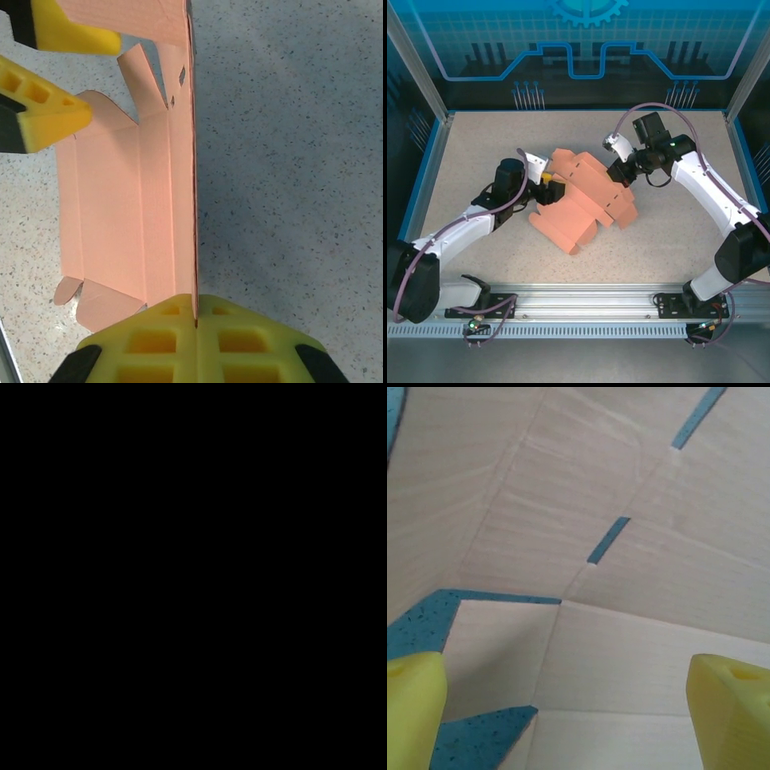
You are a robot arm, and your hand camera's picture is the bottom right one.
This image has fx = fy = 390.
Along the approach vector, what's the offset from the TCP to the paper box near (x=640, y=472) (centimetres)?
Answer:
Only counting the approach direction, the paper box near (x=640, y=472) is forward of the fingertip plane by 3.1 centimetres.
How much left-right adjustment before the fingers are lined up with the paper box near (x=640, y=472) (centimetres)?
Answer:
Seen from the wrist camera, the paper box near (x=640, y=472) is offset from the fingertips by 1.9 centimetres to the right.
